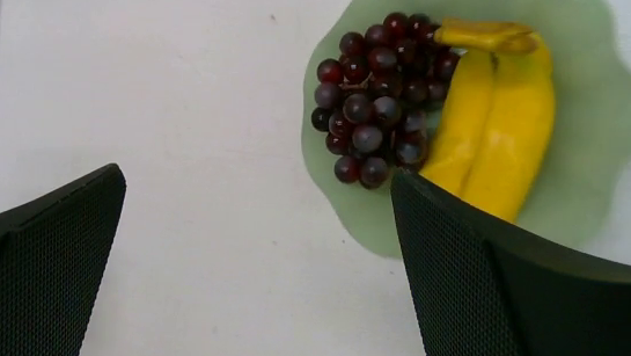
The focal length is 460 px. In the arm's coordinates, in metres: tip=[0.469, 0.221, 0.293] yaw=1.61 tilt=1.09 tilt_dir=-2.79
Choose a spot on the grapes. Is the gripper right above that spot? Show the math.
Grapes: pixel (378, 97)
Where the gripper would land: (434, 176)
Error right in the image ≈ -0.021 m
Error up in the image ≈ 0.057 m
Image right, in the arm's axes = (cos(yaw), sin(yaw)) = (cos(1.61), sin(1.61)) = (-0.039, 0.999)
Image up, in the arm's axes = (-sin(yaw), cos(yaw)) = (-0.999, -0.039)
Move = error right * image right + error up * image up = -0.021 * (-0.039, 0.999) + 0.057 * (-0.999, -0.039) = (-0.056, -0.023) m
Goal = tip + move = (0.469, 0.221) + (-0.056, -0.023) = (0.413, 0.198) m
Length of the move = sqrt((-0.056)^2 + (-0.023)^2) = 0.061 m
Lined up (within 0.02 m)? 0.061 >= 0.02, so no
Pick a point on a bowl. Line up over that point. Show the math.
Bowl: pixel (600, 118)
Where the gripper would land: (434, 176)
Error right in the image ≈ 0.118 m
Error up in the image ≈ 0.039 m
Image right, in the arm's axes = (cos(yaw), sin(yaw)) = (cos(1.61), sin(1.61)) = (-0.039, 0.999)
Image up, in the arm's axes = (-sin(yaw), cos(yaw)) = (-0.999, -0.039)
Move = error right * image right + error up * image up = 0.118 * (-0.039, 0.999) + 0.039 * (-0.999, -0.039) = (-0.044, 0.116) m
Goal = tip + move = (0.469, 0.221) + (-0.044, 0.116) = (0.425, 0.337) m
Length of the move = sqrt((-0.044)^2 + 0.116^2) = 0.124 m
Already lined up (within 0.02 m)? 0.124 >= 0.02, so no
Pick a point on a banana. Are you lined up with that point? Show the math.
Banana: pixel (496, 118)
Where the gripper would land: (434, 176)
Error right in the image ≈ 0.055 m
Error up in the image ≈ 0.040 m
Image right, in the arm's axes = (cos(yaw), sin(yaw)) = (cos(1.61), sin(1.61)) = (-0.039, 0.999)
Image up, in the arm's axes = (-sin(yaw), cos(yaw)) = (-0.999, -0.039)
Move = error right * image right + error up * image up = 0.055 * (-0.039, 0.999) + 0.040 * (-0.999, -0.039) = (-0.042, 0.053) m
Goal = tip + move = (0.469, 0.221) + (-0.042, 0.053) = (0.427, 0.274) m
Length of the move = sqrt((-0.042)^2 + 0.053^2) = 0.068 m
Lined up (within 0.02 m)? 0.068 >= 0.02, so no
